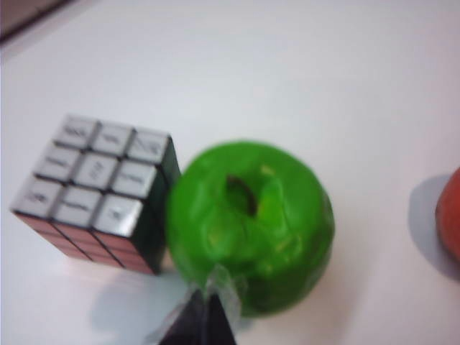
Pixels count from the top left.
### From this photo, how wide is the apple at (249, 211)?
7.4 cm

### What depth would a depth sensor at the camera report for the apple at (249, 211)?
13.5 cm

